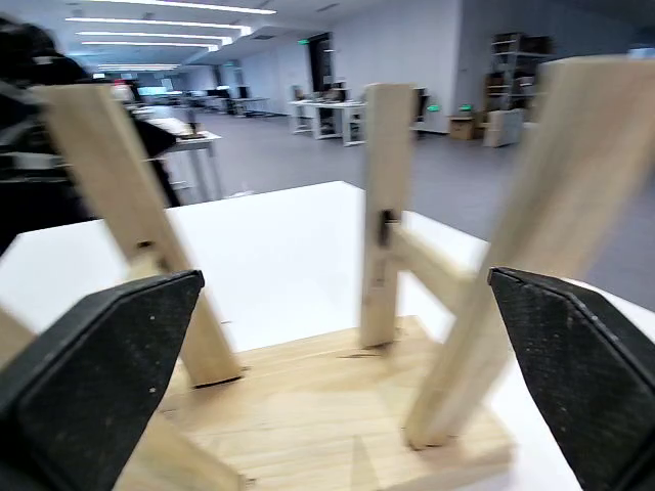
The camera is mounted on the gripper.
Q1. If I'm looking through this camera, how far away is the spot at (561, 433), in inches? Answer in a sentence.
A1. The spot at (561, 433) sits 2.7 in from the camera.

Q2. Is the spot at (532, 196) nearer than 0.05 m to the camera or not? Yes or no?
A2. no

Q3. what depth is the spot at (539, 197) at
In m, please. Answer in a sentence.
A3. The camera sees the spot at (539, 197) at a depth of 0.103 m.

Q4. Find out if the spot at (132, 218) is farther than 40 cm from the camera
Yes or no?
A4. no

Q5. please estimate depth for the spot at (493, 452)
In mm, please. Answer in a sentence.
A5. The estimated depth of the spot at (493, 452) from the camera is 192 mm.

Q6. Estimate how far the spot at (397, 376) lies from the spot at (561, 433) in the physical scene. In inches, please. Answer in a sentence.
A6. The distance from the spot at (561, 433) to the spot at (397, 376) is 7.2 in.

